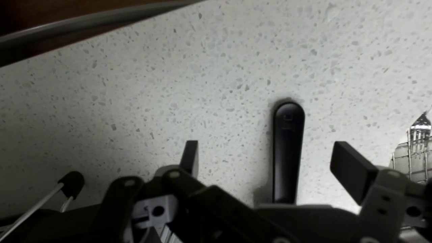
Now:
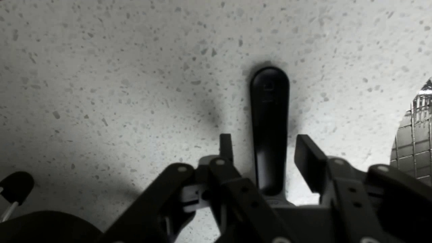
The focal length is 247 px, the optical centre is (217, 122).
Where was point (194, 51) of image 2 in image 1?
[232, 86]
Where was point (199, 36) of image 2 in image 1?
[237, 75]
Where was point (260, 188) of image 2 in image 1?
[276, 199]
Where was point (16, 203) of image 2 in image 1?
[71, 197]
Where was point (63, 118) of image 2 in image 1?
[119, 130]
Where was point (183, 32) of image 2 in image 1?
[225, 71]
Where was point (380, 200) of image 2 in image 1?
on the gripper
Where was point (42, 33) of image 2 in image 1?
[115, 64]
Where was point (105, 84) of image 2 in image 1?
[157, 106]
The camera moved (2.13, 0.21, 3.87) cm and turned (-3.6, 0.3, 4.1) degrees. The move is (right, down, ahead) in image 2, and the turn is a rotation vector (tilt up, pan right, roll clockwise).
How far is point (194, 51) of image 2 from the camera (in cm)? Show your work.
In image 1: (232, 86)
Lens distortion: small
Corrected for the turn = (232, 86) rotated by (3.6, -0.3, -4.1) degrees = (228, 69)
Shift in x = 228 − 194 = 34 px
Pixels from centre = 228 − 217 = 11 px
Depth = (focal length × move right − pixels from centre × move ahead) ÷ shift = (247 × 2.13 − 11 × 3.87) ÷ 34 = (526.11 − 42.57) ÷ 34 = 483.54 ÷ 34 = 14.2 cm
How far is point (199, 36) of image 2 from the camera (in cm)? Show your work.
In image 1: (237, 75)
Lens distortion: small
Corrected for the turn = (237, 75) rotated by (3.6, -0.3, -4.1) degrees = (232, 57)
Shift in x = 232 − 199 = 33 px
Pixels from centre = 232 − 217 = 15 px
Depth = (focal length × move right − pixels from centre × move ahead) ÷ shift = (247 × 2.13 − 15 × 3.87) ÷ 33 = (526.11 − 58.05) ÷ 33 = 468.06 ÷ 33 = 14.2 cm
